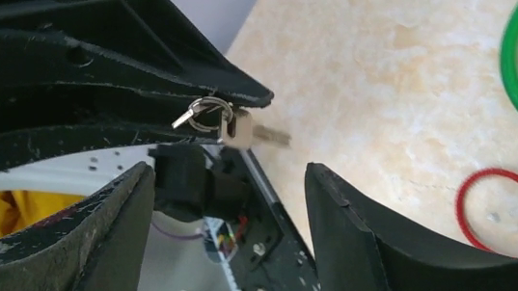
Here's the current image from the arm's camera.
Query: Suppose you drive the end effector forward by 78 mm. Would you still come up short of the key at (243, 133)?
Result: No.
